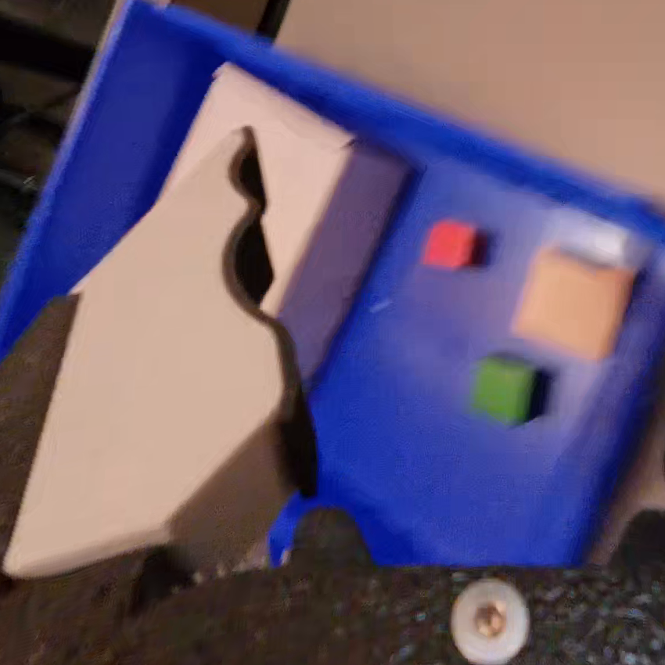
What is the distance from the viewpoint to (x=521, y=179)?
283 mm

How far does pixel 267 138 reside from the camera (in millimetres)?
327

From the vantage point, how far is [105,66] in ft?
1.09

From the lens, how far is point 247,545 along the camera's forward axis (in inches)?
3.15

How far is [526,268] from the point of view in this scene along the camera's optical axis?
298 millimetres

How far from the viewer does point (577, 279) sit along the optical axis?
0.799 ft

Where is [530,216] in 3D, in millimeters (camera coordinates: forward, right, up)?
(294, 98, 57)

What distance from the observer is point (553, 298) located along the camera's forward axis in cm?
25.1

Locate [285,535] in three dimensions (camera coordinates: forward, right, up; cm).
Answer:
(31.5, -1.3, -8.3)

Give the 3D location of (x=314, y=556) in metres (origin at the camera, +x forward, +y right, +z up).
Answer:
(0.066, 0.000, -0.019)

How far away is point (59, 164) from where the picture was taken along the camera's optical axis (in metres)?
0.35

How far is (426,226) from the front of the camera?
0.33 meters
